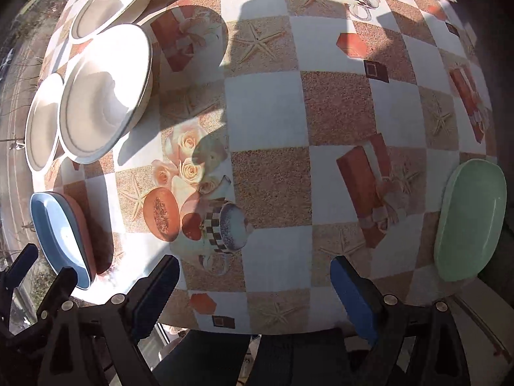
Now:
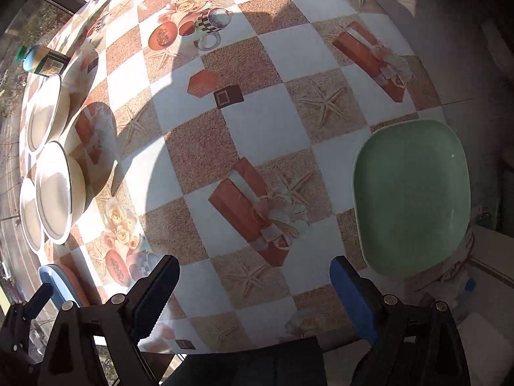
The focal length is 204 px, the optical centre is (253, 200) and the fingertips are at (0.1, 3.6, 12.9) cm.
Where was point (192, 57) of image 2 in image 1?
[343, 16]
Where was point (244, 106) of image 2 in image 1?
[388, 88]
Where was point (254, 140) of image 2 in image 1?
[391, 122]
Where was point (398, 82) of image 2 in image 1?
[481, 127]
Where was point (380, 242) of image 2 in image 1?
[450, 244]
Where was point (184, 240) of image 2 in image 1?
[290, 198]
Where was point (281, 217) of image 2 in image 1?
[392, 202]
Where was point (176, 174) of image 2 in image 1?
[307, 119]
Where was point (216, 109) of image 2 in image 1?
[364, 76]
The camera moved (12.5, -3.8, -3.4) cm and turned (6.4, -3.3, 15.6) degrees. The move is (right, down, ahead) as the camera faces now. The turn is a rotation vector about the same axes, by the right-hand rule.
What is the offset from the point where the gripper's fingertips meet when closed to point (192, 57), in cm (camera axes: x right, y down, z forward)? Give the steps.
In image 1: (343, 16)
Lens distortion: too large to triangulate
Depth by eye ≈ 19.3 cm
Right of the camera ≈ -7.4 cm
Down from the camera ≈ -17.2 cm
Offset = (right, down, depth) - fingertips = (-7.4, -17.2, 19.3) - (0.1, 3.6, 12.9) = (-7.5, -20.8, 6.4) cm
If I closed now, would that point be between the fingertips? no
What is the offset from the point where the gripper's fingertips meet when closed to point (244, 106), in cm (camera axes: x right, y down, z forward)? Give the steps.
In image 1: (388, 88)
Lens distortion: too large to triangulate
Depth by eye ≈ 19.4 cm
Right of the camera ≈ -0.9 cm
Down from the camera ≈ -9.7 cm
Offset = (right, down, depth) - fingertips = (-0.9, -9.7, 19.4) - (0.1, 3.6, 12.9) = (-1.0, -13.3, 6.5) cm
If I closed now, would that point be between the fingertips? no
